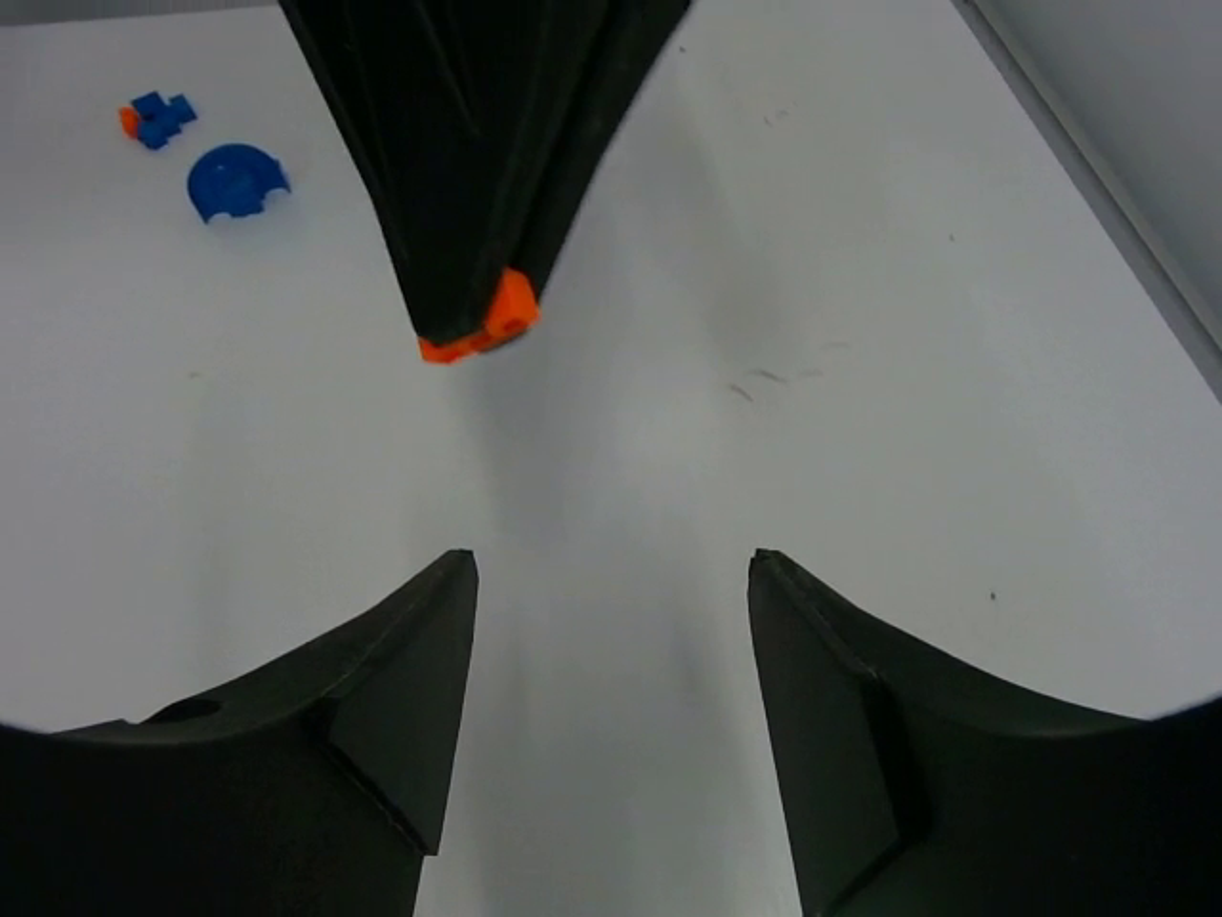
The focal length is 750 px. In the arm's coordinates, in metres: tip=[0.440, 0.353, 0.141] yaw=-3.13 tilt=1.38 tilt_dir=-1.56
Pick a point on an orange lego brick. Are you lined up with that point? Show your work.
Orange lego brick: pixel (514, 306)
Spot straight below the gripper: (605, 729)
Offset right in the image: about -0.018 m
Offset up in the image: about 0.040 m
Image right, in the arm's axes = (cos(yaw), sin(yaw)) = (cos(-3.13), sin(-3.13)) = (-1.000, -0.012)
Image up, in the arm's axes = (-sin(yaw), cos(yaw)) = (0.012, -1.000)
Move = offset right * image right + offset up * image up = -0.018 * (-1.000, -0.012) + 0.040 * (0.012, -1.000) = (0.018, -0.040) m
Target = tip + move = (0.440, 0.353) + (0.018, -0.040) = (0.458, 0.313) m
Distance to move = sqrt(0.018^2 + (-0.040)^2) = 0.044 m
Lined up (within 0.02 m)? 0.044 >= 0.02, so no
